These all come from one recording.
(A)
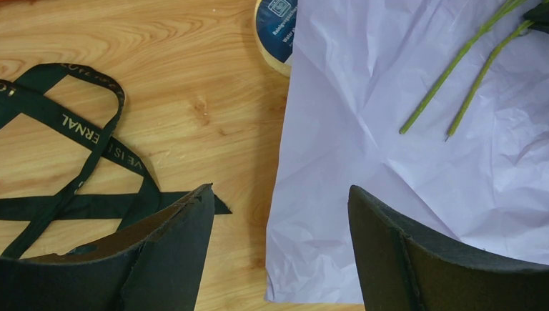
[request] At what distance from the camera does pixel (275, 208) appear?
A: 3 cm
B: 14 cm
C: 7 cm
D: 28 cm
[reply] D: 28 cm
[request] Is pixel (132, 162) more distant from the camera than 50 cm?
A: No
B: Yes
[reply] A: No
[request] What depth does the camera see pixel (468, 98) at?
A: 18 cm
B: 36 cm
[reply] B: 36 cm
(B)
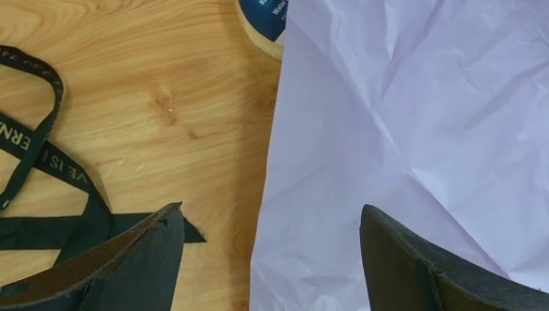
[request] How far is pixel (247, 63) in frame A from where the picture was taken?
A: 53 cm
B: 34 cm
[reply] B: 34 cm
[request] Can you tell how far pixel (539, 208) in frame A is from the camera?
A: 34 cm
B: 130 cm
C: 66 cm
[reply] A: 34 cm
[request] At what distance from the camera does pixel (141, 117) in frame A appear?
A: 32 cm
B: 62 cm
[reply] A: 32 cm
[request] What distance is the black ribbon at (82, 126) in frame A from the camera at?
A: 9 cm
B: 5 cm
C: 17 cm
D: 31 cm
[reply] D: 31 cm
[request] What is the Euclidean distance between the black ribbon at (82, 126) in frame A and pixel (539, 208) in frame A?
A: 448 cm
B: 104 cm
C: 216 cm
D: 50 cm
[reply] D: 50 cm
